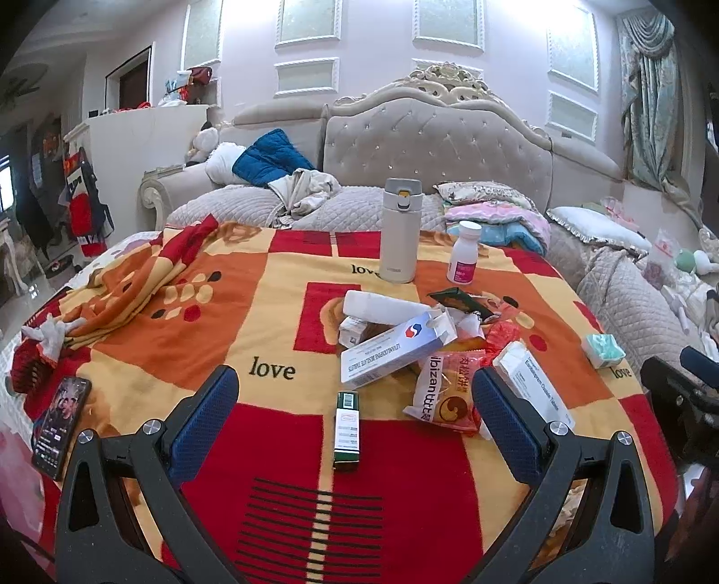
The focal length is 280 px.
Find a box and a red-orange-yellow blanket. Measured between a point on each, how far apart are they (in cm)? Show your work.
Box: pixel (418, 337), depth: about 26.2 cm
Red-orange-yellow blanket: pixel (430, 495), depth: about 18.4 cm
Difference across the image: about 13.0 cm
Depth difference = 26.2 - 18.4 = 7.8 cm
Distance = sqrt(difference across the image^2 + depth difference^2) = sqrt(13.0^2 + 7.8^2) = 15.2 cm
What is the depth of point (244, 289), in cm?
42.4
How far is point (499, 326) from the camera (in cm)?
28.4
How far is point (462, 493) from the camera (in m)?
0.182
